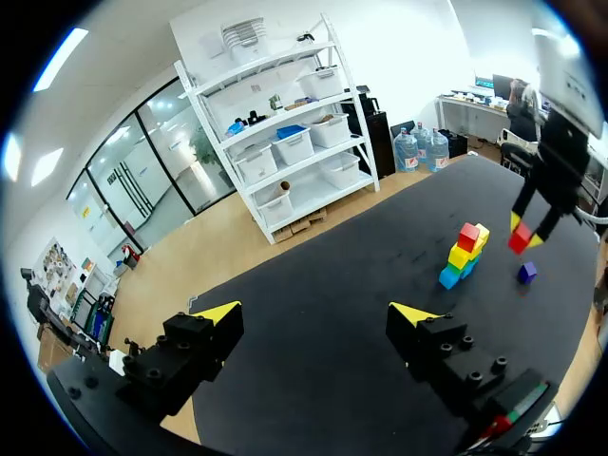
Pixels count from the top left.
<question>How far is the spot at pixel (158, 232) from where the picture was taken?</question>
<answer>2584 millimeters</answer>
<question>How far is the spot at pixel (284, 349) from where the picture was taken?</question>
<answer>319 millimeters</answer>
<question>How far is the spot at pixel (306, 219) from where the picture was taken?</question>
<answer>1706 millimeters</answer>
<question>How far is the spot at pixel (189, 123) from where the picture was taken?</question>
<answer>2056 millimeters</answer>
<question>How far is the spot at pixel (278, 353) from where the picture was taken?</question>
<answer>315 millimeters</answer>
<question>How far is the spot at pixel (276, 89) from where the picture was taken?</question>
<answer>1407 millimeters</answer>
